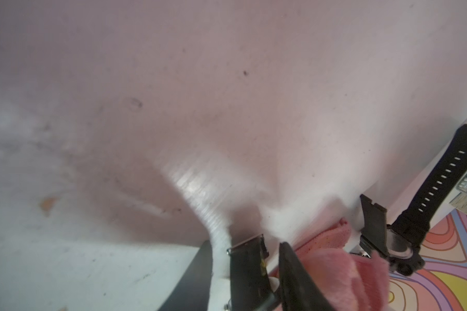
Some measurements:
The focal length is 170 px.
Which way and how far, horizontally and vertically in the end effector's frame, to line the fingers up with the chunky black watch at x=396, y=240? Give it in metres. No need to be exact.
0.17m right, then 0.08m down.
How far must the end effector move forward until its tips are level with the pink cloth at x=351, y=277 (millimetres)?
~11mm.
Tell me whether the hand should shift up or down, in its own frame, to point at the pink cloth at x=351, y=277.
Down.
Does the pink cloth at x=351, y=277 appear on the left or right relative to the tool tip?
Right.
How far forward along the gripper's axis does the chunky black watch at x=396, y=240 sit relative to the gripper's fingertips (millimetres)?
~71mm.
